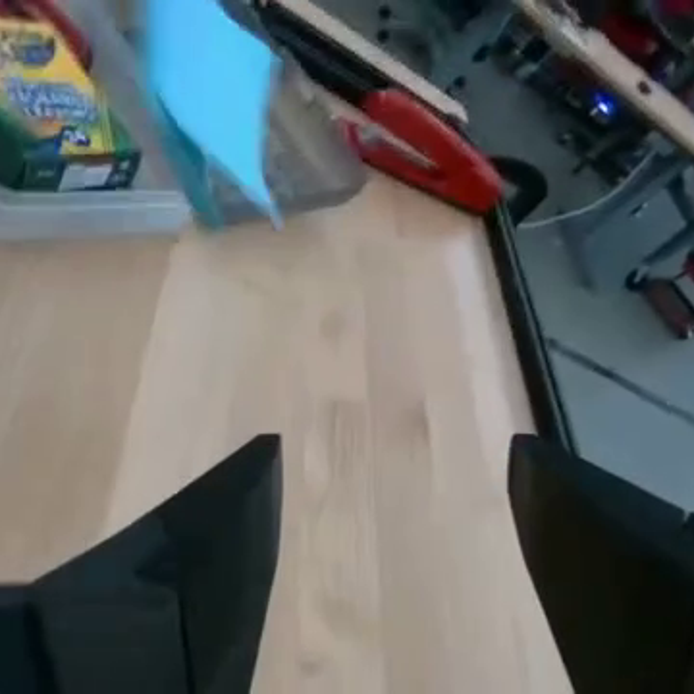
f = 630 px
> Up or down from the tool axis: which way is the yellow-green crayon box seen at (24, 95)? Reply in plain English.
In the end effector's frame, the vertical direction toward the yellow-green crayon box seen at (24, 95) is up.
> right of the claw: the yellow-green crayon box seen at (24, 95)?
No.
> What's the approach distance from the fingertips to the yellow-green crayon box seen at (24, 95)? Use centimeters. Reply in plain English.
For the fingertips to be even with the yellow-green crayon box seen at (24, 95), the arm must advance 23.4 cm.
